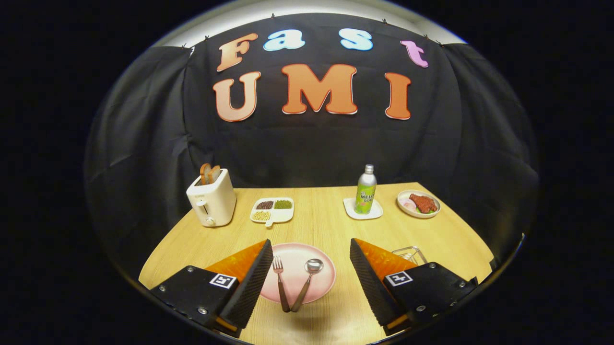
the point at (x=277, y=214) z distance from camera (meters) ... 0.49
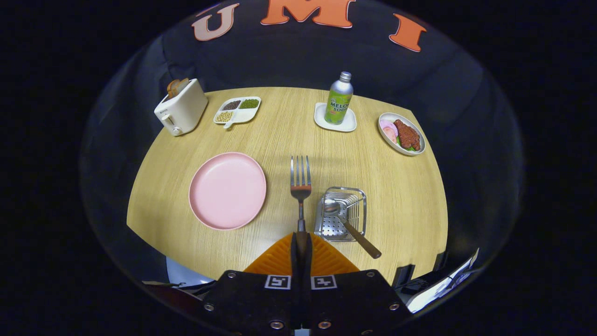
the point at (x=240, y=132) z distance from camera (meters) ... 0.40
